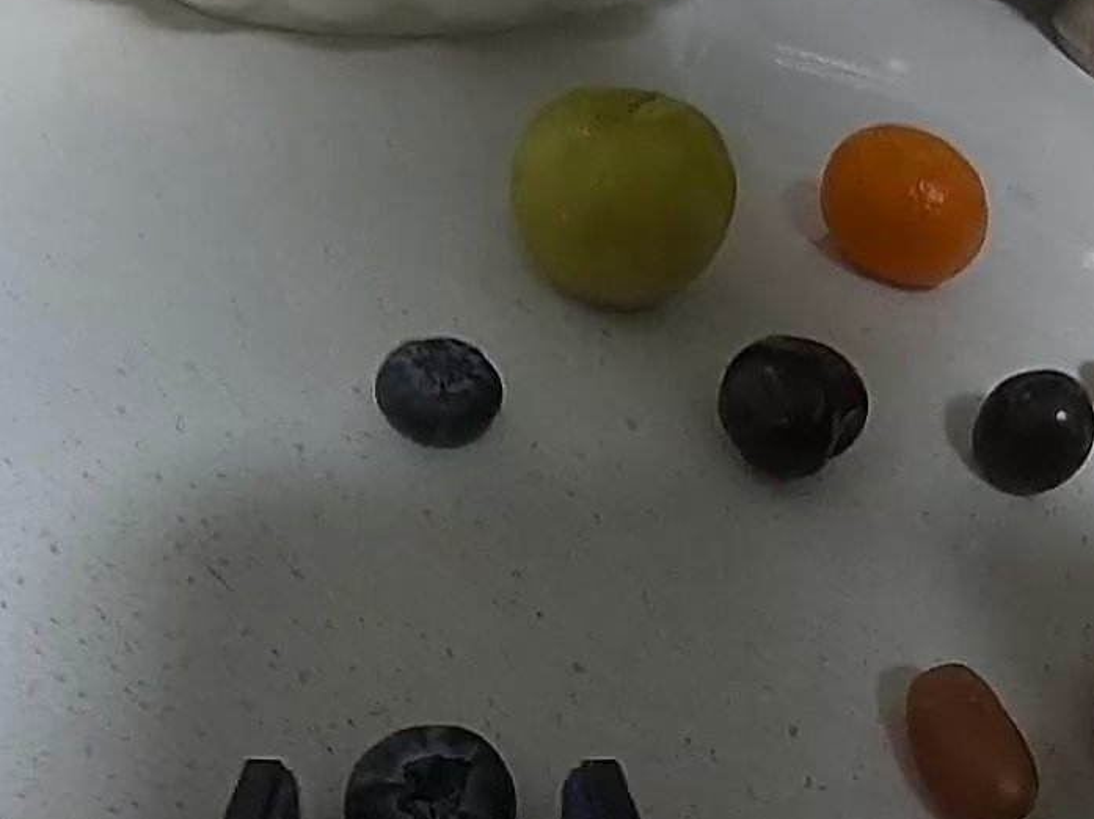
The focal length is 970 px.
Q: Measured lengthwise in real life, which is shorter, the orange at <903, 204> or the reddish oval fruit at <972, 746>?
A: the reddish oval fruit
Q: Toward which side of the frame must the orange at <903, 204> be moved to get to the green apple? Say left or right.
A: left
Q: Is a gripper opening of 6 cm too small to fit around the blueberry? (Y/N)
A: N
